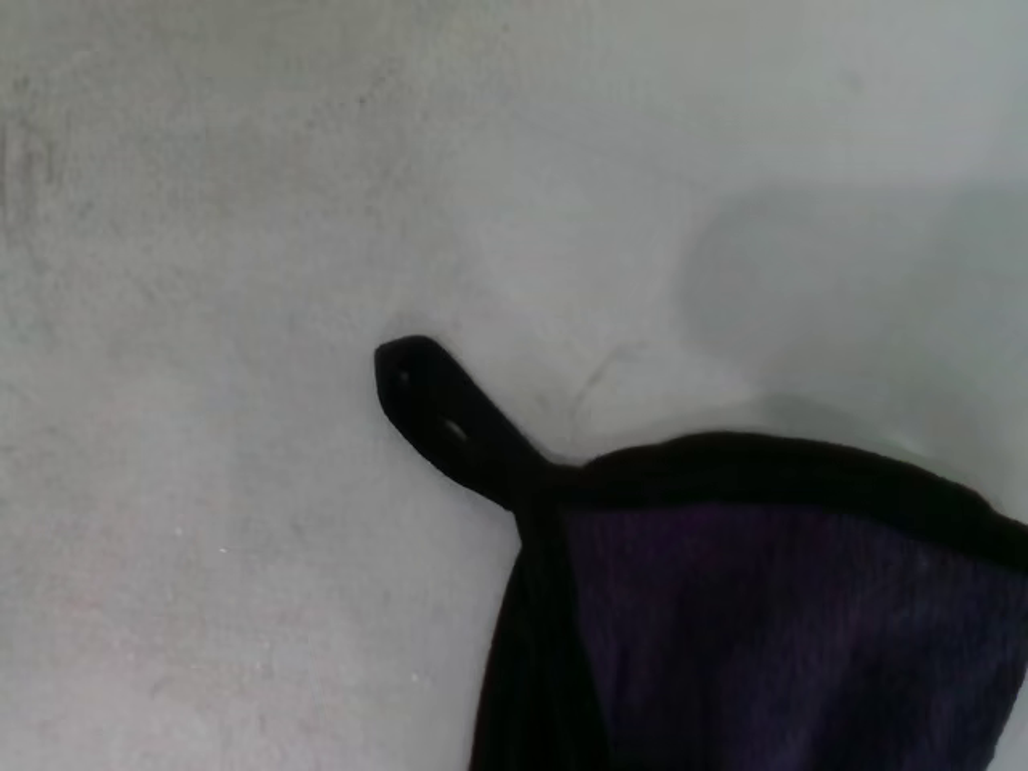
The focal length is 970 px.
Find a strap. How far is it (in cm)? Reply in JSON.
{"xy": [429, 397], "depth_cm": 19.4}
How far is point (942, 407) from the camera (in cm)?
20.5
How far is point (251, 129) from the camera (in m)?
0.200
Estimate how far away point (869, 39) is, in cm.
21.6
